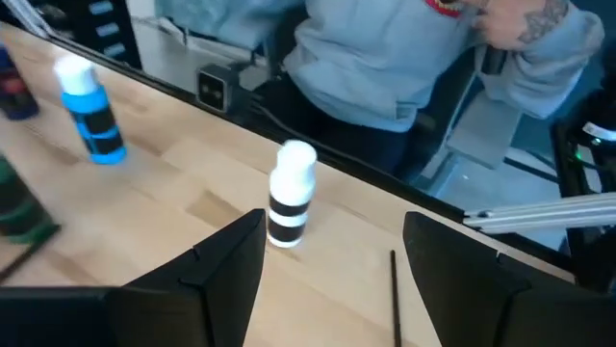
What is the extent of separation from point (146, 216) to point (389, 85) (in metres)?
0.54

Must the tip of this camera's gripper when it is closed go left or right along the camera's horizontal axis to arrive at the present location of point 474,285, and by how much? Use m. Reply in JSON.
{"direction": "right", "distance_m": 0.026}

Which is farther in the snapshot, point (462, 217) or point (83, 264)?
point (462, 217)

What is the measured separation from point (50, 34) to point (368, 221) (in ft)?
1.80

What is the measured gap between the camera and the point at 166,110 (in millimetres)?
389

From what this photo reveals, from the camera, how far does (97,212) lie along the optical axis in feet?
0.90

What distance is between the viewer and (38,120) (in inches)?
13.55

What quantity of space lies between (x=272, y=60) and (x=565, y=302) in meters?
0.91

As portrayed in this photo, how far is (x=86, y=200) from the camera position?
281 mm

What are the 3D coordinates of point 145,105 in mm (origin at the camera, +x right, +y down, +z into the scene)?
(-206, -89, 389)

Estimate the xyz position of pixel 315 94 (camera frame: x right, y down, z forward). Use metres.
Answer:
(0.012, -0.185, 0.713)

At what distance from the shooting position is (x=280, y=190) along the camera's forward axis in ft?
0.74

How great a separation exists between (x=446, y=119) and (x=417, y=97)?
0.22 m

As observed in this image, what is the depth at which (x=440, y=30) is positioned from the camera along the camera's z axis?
54.2 cm

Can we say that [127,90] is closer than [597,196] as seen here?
No

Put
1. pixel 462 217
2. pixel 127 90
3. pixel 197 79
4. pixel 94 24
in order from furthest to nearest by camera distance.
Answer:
pixel 94 24 > pixel 127 90 > pixel 197 79 > pixel 462 217

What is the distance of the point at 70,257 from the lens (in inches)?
9.58

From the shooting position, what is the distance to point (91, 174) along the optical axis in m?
0.30

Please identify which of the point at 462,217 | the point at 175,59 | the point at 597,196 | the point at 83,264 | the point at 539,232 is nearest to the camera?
the point at 83,264

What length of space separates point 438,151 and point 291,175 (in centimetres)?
82.2

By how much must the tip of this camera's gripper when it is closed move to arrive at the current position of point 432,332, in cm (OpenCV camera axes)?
(8.6, 10.3, 13.3)

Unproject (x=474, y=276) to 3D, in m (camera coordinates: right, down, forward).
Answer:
(0.036, 0.022, 0.068)

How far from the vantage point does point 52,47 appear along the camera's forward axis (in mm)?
453

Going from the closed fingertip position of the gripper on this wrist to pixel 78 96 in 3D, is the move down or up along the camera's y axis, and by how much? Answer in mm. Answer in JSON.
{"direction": "up", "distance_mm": 86}

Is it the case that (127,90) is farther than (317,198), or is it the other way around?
(127,90)

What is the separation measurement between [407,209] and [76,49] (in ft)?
1.69

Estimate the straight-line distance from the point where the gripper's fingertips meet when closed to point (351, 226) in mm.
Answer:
199
